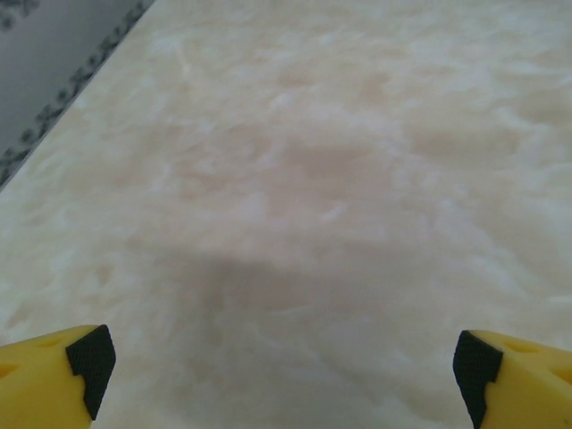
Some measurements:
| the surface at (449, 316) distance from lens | 17 centimetres |
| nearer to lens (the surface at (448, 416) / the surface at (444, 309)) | The surface at (448, 416) |
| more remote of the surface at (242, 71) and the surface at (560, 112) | The surface at (242, 71) |
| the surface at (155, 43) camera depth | 33 centimetres |
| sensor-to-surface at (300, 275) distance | 18 centimetres |
